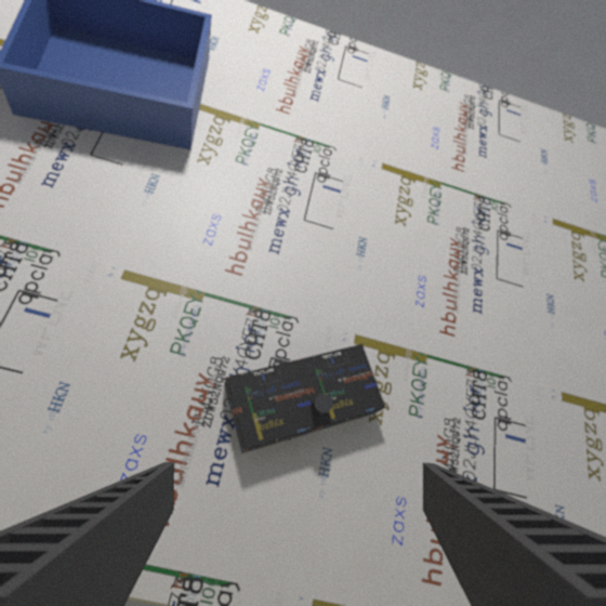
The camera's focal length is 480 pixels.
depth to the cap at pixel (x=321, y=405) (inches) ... 16.2
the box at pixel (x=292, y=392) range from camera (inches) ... 16.8
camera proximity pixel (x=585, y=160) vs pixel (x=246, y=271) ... pixel (x=246, y=271)
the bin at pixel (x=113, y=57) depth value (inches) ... 22.4
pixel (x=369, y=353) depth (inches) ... 19.3
